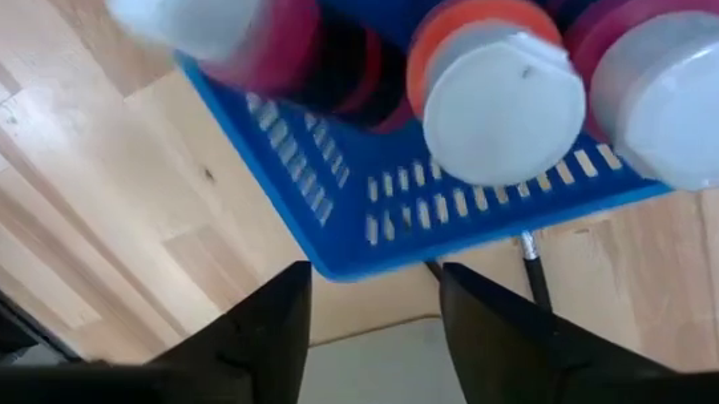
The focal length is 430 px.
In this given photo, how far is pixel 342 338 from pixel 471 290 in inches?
7.69

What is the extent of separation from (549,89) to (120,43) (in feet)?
0.586

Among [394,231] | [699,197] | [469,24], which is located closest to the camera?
[469,24]

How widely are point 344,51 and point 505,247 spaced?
5.50 inches

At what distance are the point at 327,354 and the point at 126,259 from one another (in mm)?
134

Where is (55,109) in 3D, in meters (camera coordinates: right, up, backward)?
(-0.148, 0.045, -0.201)

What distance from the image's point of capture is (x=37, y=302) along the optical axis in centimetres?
28.6

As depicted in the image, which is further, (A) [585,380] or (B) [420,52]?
(B) [420,52]

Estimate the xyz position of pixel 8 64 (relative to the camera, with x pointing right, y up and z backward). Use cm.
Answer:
(-16.2, 6.4, -19.0)

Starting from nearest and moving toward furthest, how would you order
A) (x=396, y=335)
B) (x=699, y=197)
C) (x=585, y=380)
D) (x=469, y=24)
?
(x=585, y=380), (x=469, y=24), (x=699, y=197), (x=396, y=335)

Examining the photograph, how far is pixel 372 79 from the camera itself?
0.130m

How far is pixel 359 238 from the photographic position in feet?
0.558

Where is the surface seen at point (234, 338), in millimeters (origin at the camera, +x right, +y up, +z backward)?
(-19, -21, -65)

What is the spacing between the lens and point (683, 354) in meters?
0.245

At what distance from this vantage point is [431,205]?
166mm

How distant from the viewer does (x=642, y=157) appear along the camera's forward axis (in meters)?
0.078

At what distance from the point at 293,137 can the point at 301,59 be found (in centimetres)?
5.1

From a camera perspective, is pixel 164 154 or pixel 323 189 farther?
pixel 164 154

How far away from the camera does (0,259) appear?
0.266 metres

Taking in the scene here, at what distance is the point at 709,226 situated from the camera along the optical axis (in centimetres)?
19.9

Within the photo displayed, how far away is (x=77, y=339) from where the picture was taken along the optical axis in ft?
1.000

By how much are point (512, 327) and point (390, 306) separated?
0.182 metres

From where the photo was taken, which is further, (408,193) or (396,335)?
(396,335)
